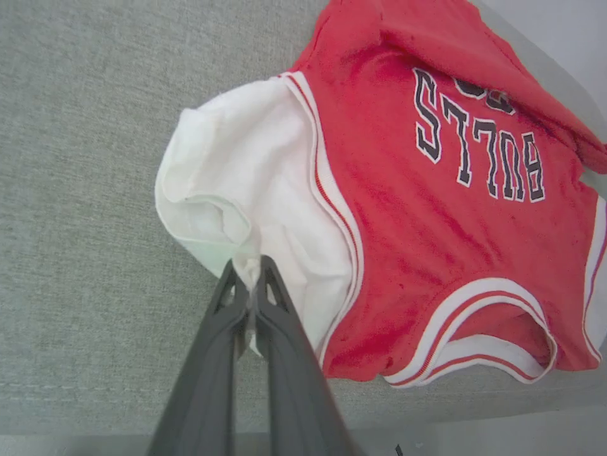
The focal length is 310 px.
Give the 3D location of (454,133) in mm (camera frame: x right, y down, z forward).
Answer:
(106, -67, 235)

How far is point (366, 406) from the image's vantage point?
0.18m

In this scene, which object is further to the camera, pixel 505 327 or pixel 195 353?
pixel 505 327

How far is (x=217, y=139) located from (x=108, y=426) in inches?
5.24

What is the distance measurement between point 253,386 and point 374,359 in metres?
0.07

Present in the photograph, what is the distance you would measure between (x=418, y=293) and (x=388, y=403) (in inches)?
2.76

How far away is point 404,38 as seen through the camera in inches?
8.12

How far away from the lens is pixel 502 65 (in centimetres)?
26.0

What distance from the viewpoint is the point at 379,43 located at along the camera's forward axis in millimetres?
202

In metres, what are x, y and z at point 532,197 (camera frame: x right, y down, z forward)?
(0.188, -0.025, 0.276)

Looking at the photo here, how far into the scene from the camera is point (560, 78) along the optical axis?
0.48m

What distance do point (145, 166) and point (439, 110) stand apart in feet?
0.66

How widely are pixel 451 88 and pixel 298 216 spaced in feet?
0.58

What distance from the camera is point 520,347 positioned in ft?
0.80

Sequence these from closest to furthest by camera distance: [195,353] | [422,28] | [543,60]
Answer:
1. [195,353]
2. [422,28]
3. [543,60]

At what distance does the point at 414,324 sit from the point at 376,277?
0.04 m

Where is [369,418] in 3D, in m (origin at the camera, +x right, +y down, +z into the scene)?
(0.039, 0.113, 0.183)

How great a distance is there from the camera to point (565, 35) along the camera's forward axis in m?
0.66

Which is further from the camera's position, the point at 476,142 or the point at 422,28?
the point at 476,142

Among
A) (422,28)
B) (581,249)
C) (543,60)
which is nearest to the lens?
(422,28)

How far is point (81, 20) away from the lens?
128 millimetres

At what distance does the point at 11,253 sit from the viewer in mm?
104

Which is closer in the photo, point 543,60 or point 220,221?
point 220,221
